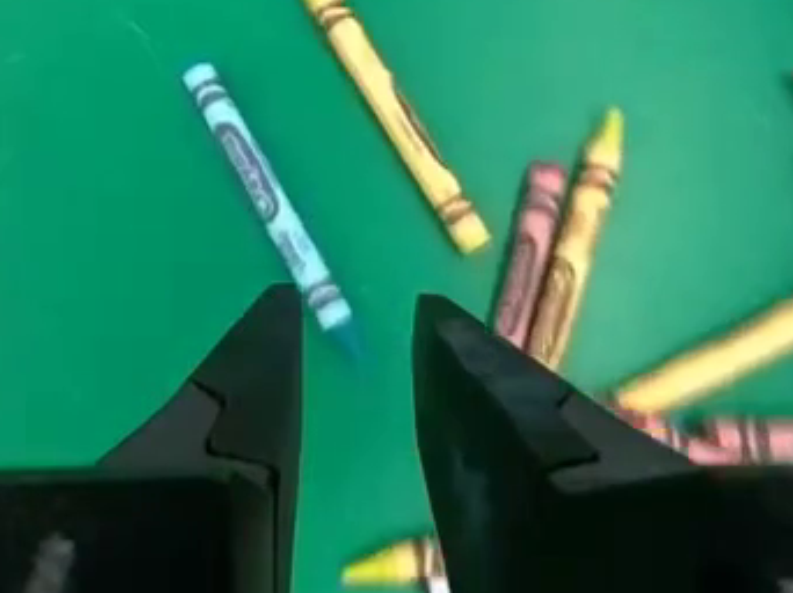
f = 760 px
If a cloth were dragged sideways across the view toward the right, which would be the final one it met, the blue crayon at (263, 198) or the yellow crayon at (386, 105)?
the yellow crayon
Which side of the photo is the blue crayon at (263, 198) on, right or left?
left
